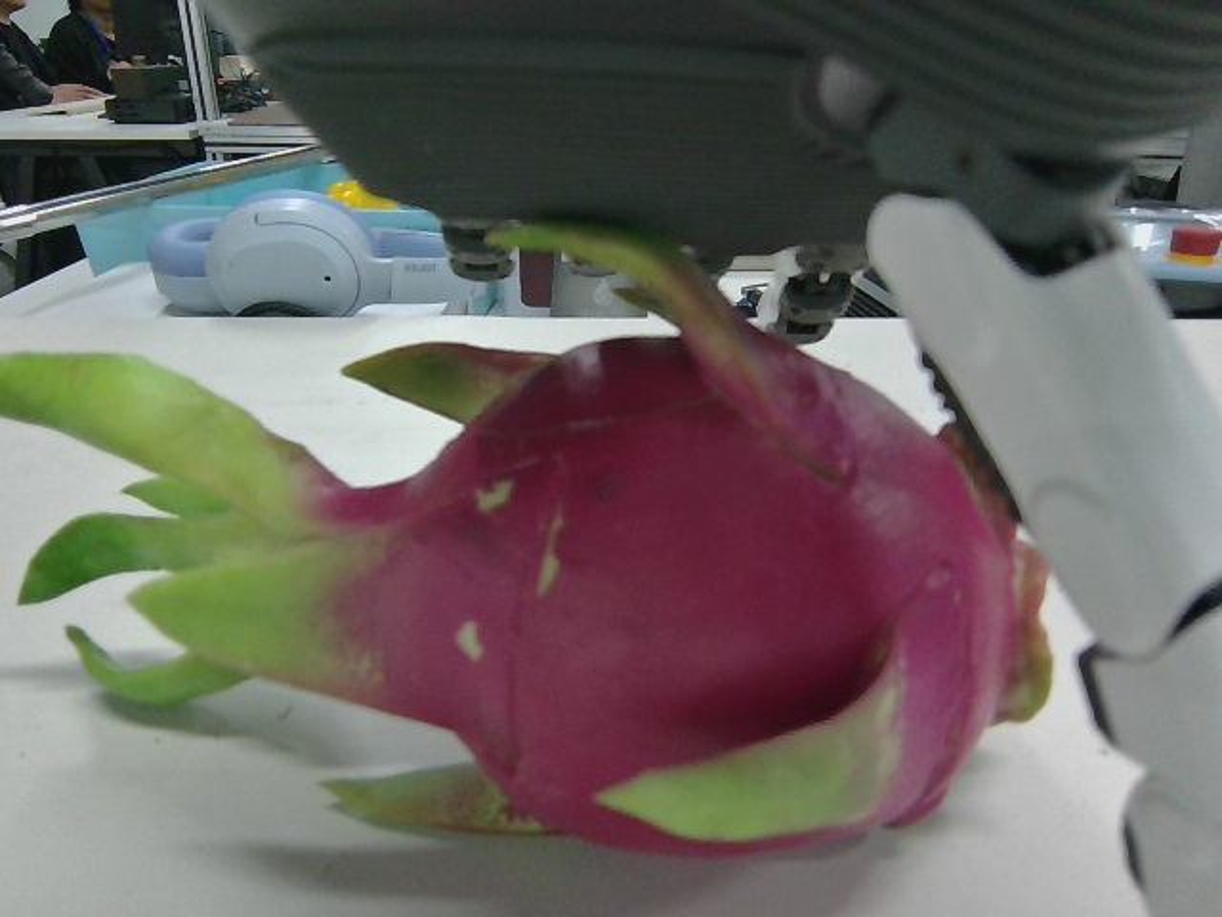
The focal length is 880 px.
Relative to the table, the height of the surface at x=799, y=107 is 15cm.
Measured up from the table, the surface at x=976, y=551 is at 7cm.
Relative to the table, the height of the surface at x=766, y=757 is 6cm.
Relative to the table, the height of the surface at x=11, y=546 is 0cm.
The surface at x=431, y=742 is 0cm above the table.
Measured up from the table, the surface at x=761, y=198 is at 13cm.
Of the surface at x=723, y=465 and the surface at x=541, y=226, the surface at x=541, y=226 is higher.
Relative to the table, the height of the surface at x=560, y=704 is 5cm.
